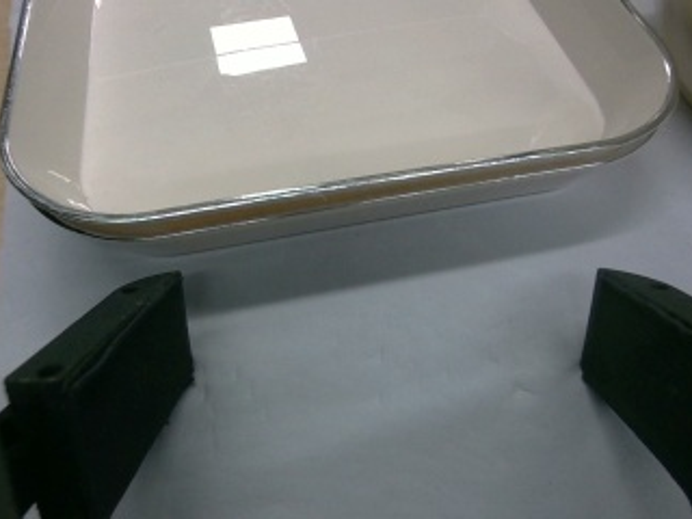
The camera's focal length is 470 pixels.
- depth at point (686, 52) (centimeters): 13
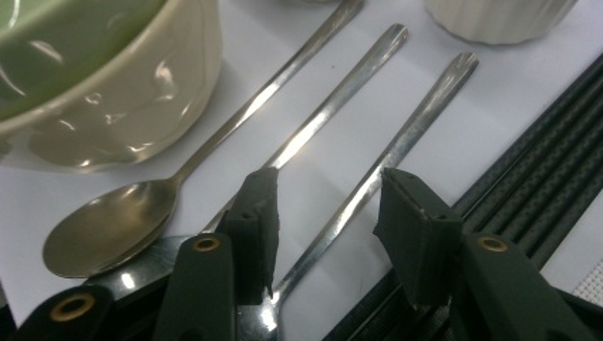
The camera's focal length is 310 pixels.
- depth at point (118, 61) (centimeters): 8
